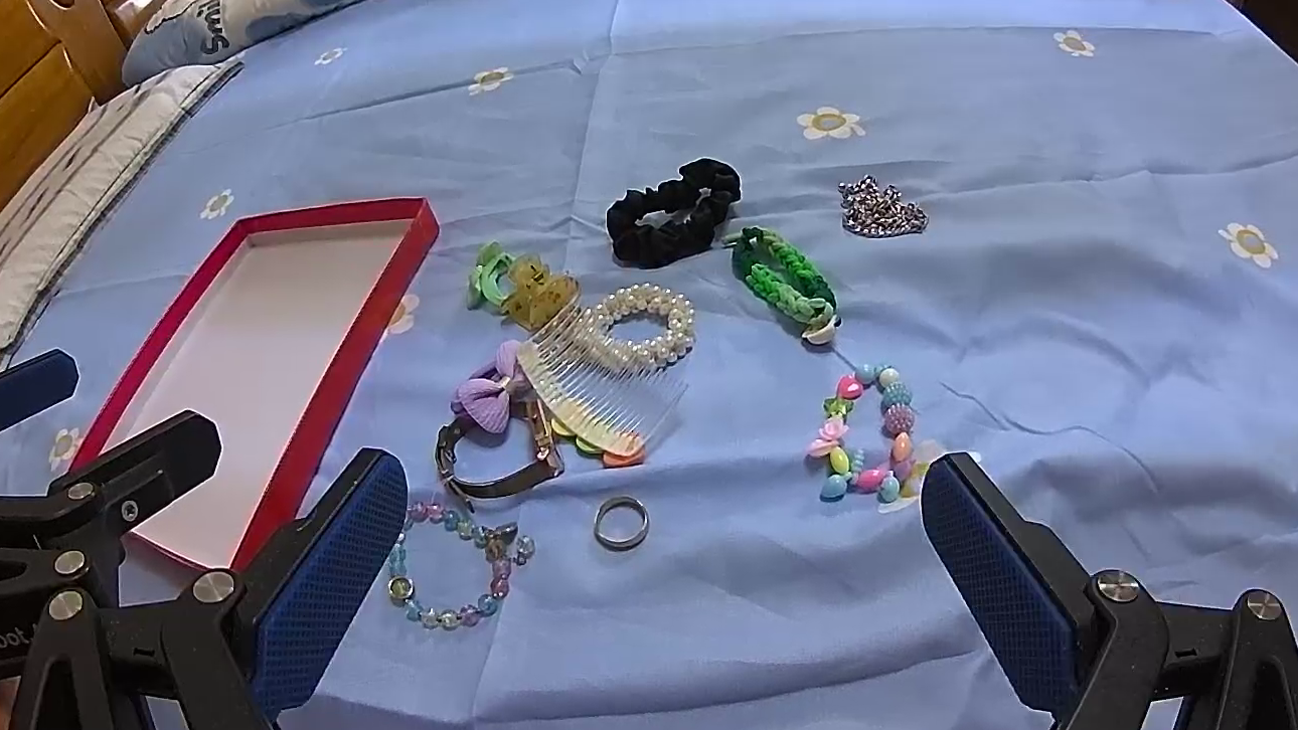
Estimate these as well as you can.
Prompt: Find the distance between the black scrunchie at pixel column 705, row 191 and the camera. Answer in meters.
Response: I'd estimate 0.390 meters.

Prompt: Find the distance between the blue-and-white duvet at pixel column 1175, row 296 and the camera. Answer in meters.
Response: I'd estimate 0.267 meters.

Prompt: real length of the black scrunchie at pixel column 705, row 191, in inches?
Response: It measures roughly 3.4 inches.

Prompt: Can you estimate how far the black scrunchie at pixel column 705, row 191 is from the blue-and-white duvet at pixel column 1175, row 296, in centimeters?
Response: Best guess: 30.3 centimeters.

